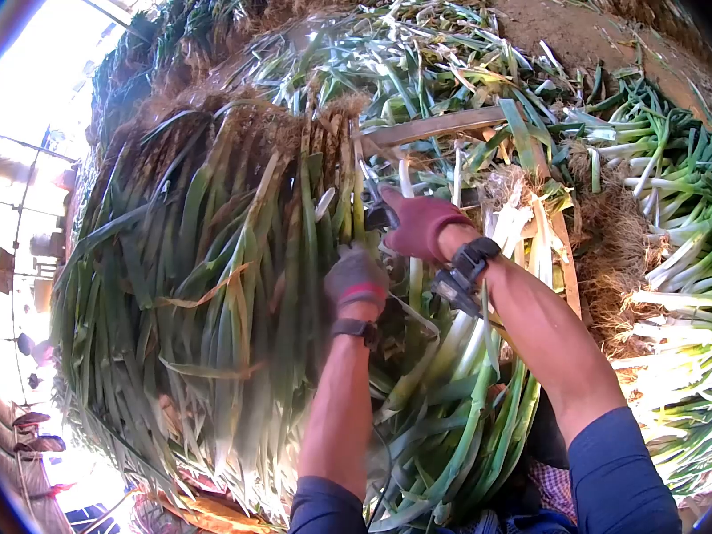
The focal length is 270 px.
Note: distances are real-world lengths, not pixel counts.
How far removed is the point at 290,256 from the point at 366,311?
6.88 inches

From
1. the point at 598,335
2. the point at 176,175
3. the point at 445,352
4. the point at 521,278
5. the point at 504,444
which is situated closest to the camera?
the point at 521,278

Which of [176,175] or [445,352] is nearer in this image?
[445,352]

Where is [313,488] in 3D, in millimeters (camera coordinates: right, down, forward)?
(-46, 224, 206)

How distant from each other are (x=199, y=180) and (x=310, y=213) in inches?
8.56

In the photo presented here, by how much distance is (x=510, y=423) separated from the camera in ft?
0.90

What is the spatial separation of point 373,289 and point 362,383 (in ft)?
0.43

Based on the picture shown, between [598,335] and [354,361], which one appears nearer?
[354,361]

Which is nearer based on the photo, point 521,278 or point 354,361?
point 521,278

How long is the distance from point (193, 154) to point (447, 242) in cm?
54.7

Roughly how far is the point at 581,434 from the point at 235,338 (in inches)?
16.85

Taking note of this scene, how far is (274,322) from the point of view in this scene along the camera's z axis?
40.5 cm

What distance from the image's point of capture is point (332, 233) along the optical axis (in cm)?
47.7

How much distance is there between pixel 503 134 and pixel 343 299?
1.569 feet

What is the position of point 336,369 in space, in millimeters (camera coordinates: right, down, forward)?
(-24, 123, 309)

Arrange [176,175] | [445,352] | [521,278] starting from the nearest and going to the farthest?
[521,278], [445,352], [176,175]

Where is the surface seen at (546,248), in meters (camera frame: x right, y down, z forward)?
(0.315, -0.032, 0.370)

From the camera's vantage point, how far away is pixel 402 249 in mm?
336

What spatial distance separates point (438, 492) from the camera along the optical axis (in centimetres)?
23.9

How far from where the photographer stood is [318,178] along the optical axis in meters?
0.50

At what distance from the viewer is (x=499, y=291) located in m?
0.24

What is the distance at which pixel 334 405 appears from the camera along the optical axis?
27.5cm

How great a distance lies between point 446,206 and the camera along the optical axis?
13.02 inches
